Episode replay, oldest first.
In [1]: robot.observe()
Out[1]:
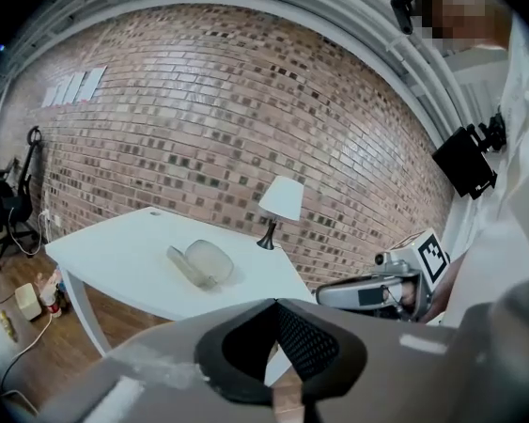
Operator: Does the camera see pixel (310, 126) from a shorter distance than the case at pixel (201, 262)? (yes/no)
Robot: no
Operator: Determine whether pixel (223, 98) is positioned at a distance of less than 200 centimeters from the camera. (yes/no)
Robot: yes
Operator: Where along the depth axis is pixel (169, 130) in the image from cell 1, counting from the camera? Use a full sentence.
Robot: The depth of pixel (169, 130) in the image from cell 1 is 65.1 centimeters.
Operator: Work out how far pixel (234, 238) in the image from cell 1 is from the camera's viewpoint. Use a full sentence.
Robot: Pixel (234, 238) in the image from cell 1 appears at a camera distance of 70.3 centimeters.
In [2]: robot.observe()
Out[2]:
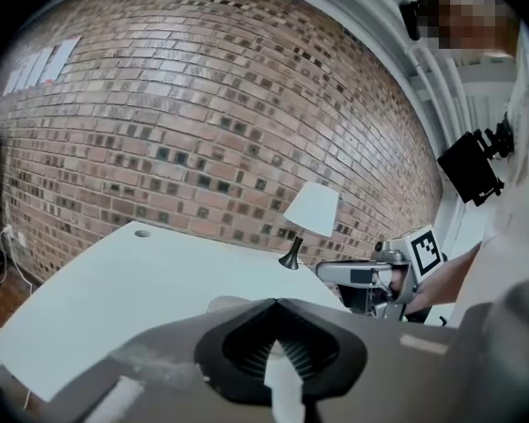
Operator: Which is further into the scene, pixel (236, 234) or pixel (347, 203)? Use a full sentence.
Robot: Comparing pixel (236, 234) with pixel (347, 203), the object at greater depth is pixel (347, 203).
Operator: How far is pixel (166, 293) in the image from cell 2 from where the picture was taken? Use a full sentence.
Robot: The camera is separated from pixel (166, 293) in the image from cell 2 by 23.9 centimeters.
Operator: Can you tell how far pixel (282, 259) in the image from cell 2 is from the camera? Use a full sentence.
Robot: The distance between the lens and pixel (282, 259) in the image from cell 2 is 59.3 centimeters.
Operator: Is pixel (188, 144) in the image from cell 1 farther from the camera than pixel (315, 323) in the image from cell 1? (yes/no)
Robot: yes
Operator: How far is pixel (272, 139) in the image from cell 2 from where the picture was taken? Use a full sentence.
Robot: The distance between the lens and pixel (272, 139) in the image from cell 2 is 56.6 centimeters.
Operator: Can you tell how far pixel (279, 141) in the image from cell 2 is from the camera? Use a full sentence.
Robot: Pixel (279, 141) in the image from cell 2 sits 57.5 centimeters from the camera.
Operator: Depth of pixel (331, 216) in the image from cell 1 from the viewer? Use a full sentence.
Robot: Along the camera's viewing axis, pixel (331, 216) in the image from cell 1 is 87.0 centimeters out.
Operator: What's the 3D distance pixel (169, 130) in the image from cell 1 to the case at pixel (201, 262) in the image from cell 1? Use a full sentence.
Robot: The distance of pixel (169, 130) in the image from cell 1 from the case at pixel (201, 262) in the image from cell 1 is about 73.4 centimeters.
